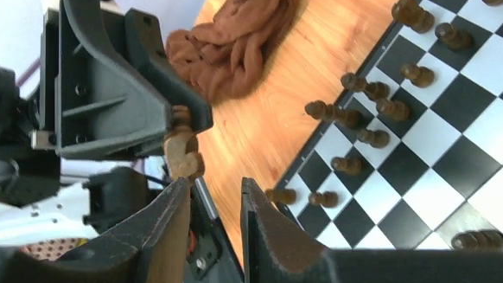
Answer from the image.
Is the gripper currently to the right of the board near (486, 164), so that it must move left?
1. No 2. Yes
1. No

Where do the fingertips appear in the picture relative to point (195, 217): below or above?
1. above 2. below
1. above

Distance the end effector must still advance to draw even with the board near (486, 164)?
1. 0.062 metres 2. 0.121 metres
1. 0.062 metres

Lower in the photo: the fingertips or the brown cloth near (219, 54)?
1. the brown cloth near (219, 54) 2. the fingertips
2. the fingertips

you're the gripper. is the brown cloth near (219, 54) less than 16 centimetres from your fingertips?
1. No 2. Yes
1. No

